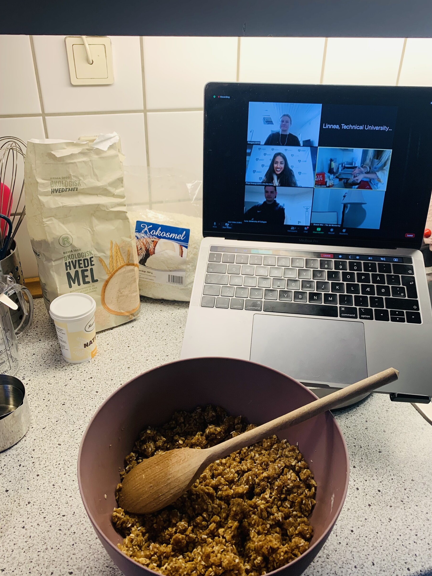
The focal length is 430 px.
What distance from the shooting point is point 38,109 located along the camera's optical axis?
825 mm

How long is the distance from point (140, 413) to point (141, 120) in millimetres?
629

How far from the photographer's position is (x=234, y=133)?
0.71m

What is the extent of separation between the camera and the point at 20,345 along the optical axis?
0.77m

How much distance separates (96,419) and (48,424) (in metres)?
0.21

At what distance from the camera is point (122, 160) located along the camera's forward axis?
778mm

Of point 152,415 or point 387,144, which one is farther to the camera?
point 387,144

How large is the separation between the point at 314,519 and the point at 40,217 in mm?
590

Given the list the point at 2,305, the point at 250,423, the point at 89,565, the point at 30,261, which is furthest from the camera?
the point at 30,261

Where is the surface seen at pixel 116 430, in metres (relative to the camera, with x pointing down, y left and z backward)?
(0.16, 0.11, -0.49)

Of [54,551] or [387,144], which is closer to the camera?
[54,551]

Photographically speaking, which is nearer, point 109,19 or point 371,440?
point 109,19

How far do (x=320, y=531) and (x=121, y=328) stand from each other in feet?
1.72

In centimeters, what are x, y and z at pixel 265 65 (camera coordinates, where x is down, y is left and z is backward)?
(-47, -10, -89)

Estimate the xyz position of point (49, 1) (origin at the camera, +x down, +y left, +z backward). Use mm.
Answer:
(-219, 127, -324)

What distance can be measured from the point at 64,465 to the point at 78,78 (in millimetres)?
683

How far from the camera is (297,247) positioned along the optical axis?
0.78m

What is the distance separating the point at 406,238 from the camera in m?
0.76

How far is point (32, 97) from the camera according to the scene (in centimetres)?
81

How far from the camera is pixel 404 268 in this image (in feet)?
2.41

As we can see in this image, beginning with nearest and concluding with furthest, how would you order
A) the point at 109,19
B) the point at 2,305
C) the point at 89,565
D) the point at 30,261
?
the point at 109,19
the point at 89,565
the point at 2,305
the point at 30,261

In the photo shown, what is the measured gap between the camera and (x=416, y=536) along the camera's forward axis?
0.49 meters

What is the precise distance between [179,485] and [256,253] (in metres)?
0.44
